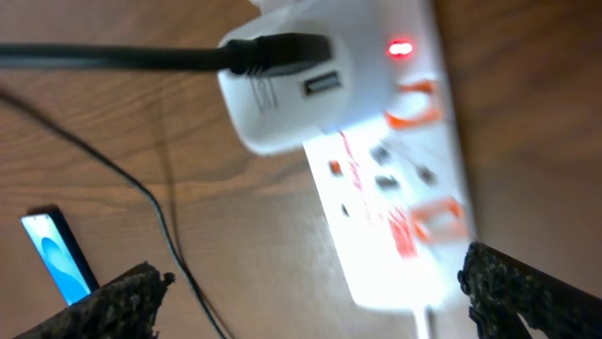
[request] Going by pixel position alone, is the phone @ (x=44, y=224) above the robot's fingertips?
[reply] Yes.
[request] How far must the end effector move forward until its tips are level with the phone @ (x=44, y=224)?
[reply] Approximately 19.7 centimetres.
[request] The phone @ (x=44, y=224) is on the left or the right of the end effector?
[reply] Left.
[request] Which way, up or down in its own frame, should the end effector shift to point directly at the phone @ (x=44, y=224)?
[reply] Down.
